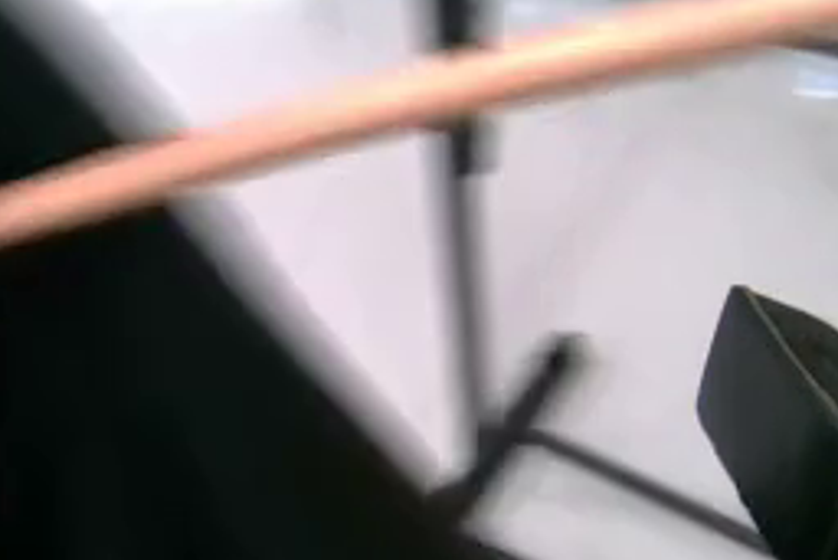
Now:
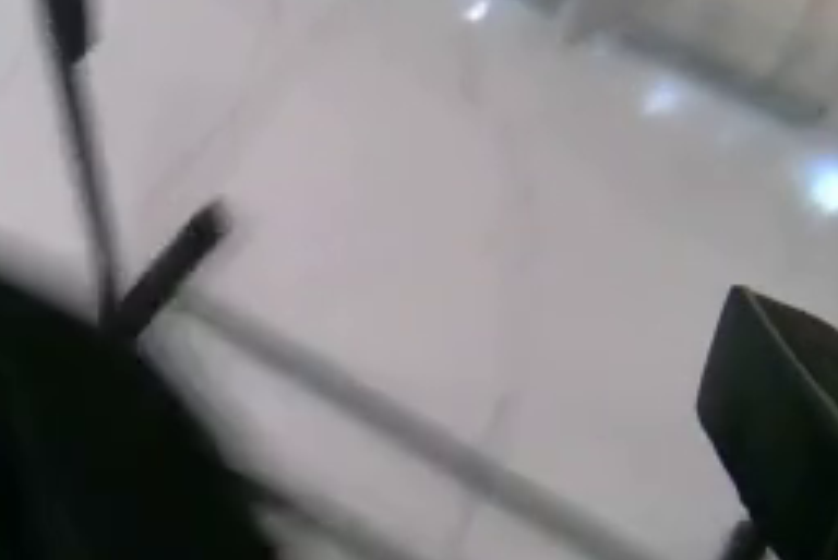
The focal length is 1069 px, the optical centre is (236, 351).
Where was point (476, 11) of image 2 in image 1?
[830, 93]
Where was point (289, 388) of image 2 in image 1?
[687, 537]
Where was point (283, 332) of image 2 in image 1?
[668, 472]
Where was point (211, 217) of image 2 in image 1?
[565, 347]
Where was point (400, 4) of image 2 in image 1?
[744, 99]
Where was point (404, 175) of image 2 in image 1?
[780, 282]
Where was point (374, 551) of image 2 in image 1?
out of view
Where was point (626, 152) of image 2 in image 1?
out of view
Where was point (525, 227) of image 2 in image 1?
out of view
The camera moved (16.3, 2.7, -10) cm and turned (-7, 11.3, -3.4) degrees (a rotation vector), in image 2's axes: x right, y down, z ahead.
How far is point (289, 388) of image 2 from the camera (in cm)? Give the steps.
Same point in image 1: (687, 537)
Lens distortion: small
Without the rotation = (687, 537) rotated by (7, -11.3, 3.4) degrees = (443, 416)
Parallax in x = 443 − 289 = 154 px
Pixels from centre = 443 − 236 = 207 px
Depth = (focal length × move right − pixels from centre × move ahead) / parallax = (1069 × 16.3 − 207 × (-10)) / 154 = (17424.7 − (-2070)) / 154 = 19494.7 / 154 = 126.6 cm
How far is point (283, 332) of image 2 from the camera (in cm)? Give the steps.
Same point in image 1: (668, 472)
Lens distortion: small
Without the rotation = (668, 472) rotated by (7, -11.3, 3.4) degrees = (432, 355)
Parallax in x = 432 − 283 = 149 px
Pixels from centre = 432 − 236 = 196 px
Depth = (focal length × move right − pixels from centre × move ahead) / parallax = (1069 × 16.3 − 196 × (-10)) / 149 = (17424.7 − (-1960)) / 149 = 19384.7 / 149 = 130.1 cm
